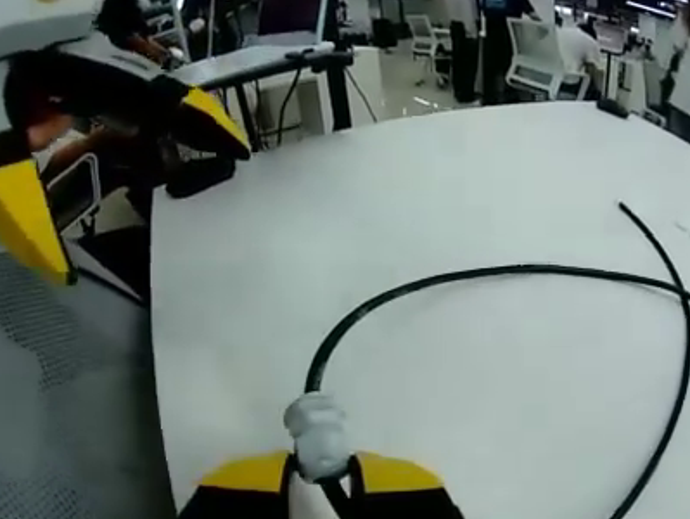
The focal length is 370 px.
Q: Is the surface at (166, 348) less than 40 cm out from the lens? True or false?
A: true
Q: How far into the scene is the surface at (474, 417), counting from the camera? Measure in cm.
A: 18.2 cm
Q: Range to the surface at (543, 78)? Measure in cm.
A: 204.1 cm
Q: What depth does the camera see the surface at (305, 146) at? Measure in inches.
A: 21.0 in
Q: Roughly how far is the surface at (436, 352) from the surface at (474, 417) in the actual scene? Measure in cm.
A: 5.2 cm
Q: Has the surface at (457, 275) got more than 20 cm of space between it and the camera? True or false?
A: true
